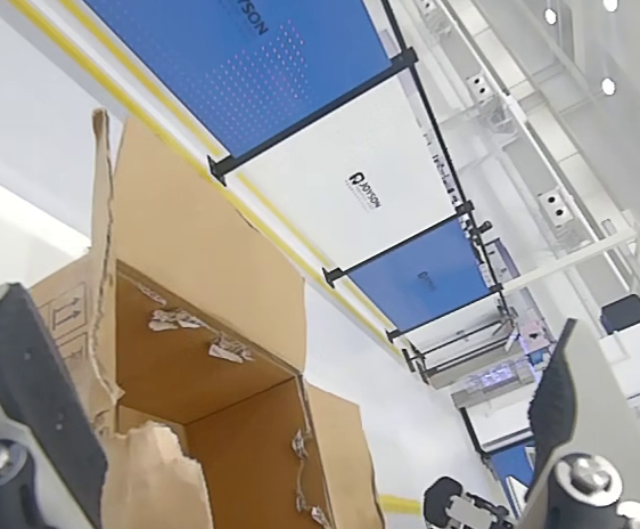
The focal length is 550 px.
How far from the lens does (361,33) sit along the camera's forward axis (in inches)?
98.76

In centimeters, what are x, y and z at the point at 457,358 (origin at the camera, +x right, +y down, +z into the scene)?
(155.9, 106.6, 616.9)

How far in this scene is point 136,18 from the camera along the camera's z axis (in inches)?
86.62

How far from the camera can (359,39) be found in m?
2.524

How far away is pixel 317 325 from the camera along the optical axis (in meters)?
3.482

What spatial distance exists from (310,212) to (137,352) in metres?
3.036

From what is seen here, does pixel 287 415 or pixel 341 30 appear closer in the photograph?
pixel 287 415

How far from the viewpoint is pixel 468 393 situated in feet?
22.501

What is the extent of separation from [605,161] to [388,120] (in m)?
6.777

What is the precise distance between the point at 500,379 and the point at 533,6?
6056 mm

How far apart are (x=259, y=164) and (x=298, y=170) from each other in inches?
9.61

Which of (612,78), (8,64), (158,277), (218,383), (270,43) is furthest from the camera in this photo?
(612,78)

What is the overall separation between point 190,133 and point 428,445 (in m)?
3.482

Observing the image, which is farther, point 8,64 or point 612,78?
point 612,78

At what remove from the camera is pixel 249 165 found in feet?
9.944

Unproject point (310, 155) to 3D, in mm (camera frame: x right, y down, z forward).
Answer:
(-51, -600, 3057)

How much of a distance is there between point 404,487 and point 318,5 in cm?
296.2

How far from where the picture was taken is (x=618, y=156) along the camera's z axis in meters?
8.385

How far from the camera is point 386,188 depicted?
3.455 metres

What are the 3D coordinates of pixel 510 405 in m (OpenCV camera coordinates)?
(2.464, 1.816, 6.980)

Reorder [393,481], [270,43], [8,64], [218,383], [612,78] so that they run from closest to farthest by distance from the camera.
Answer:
[218,383] → [8,64] → [270,43] → [393,481] → [612,78]

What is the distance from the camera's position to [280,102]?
2708 millimetres

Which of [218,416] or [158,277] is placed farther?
[218,416]
